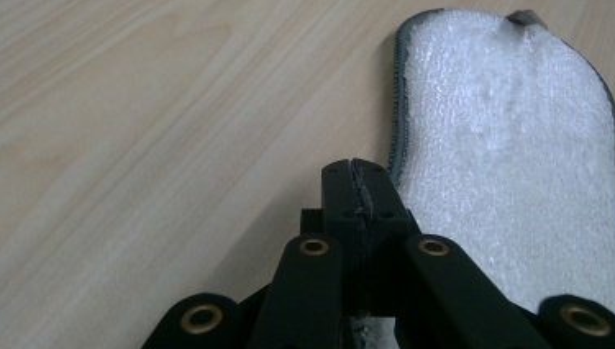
the spot at column 81, row 346 z distance from camera: 10cm.
viewer distance to the spot at column 597, row 254: 12cm.
the spot at column 341, row 156 range from camera: 13cm.
closer to camera (the spot at column 363, row 241 vs the spot at column 197, row 231): The spot at column 363, row 241.
lens-to-spot at column 560, row 76 distance: 14cm.
the spot at column 77, row 10 observed depth: 15cm.
